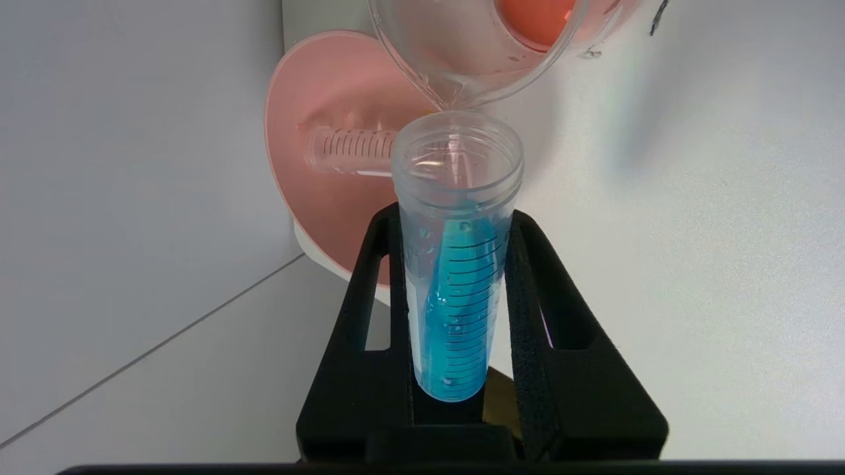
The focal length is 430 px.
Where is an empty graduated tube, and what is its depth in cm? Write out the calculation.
Pixel: (350, 148)
Endpoints: (349, 174), (352, 129)
Span in pixels = sqrt((352 - 349)**2 + (174 - 129)**2) = 45 px
True span ~ 2.8 cm
Distance = focal length * true span / span in pixels = 430 * 2.8 / 45 = 26.8 cm
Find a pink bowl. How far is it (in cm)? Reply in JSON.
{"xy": [323, 197], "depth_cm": 30.0}
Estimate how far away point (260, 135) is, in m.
0.348
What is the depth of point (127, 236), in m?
0.286
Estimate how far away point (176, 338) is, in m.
0.359
